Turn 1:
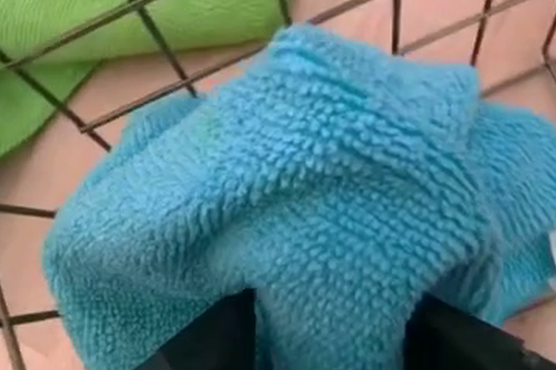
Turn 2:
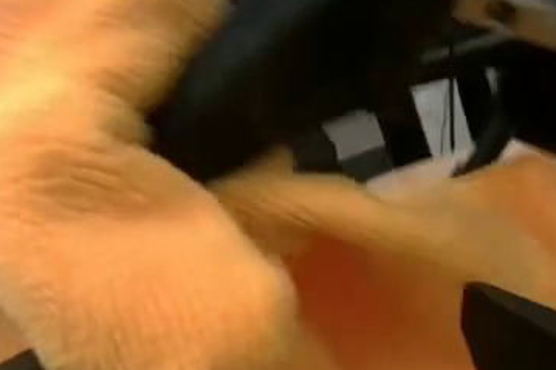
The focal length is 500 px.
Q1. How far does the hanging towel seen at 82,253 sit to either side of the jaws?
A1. 3.8 centimeters left.

